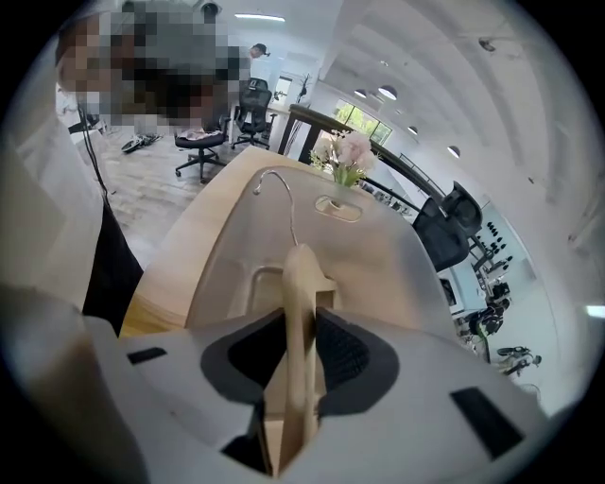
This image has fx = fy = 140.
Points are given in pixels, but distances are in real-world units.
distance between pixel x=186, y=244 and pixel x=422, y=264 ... 473 millimeters.
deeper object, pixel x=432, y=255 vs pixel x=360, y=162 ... Pixel x=432, y=255.
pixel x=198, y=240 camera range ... 305 millimeters.
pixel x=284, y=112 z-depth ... 1749 millimeters.
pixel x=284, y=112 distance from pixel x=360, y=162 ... 2362 millimeters.
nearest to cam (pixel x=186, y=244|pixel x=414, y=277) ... Pixel x=414, y=277.
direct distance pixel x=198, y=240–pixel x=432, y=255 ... 1047 millimeters.
